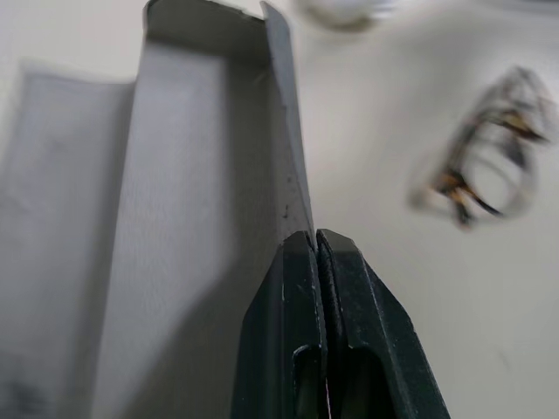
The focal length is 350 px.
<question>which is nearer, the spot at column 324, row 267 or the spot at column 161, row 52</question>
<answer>the spot at column 324, row 267</answer>
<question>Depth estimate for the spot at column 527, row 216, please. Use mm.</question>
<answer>177 millimetres</answer>
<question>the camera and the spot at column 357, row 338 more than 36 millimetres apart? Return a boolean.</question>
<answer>true</answer>
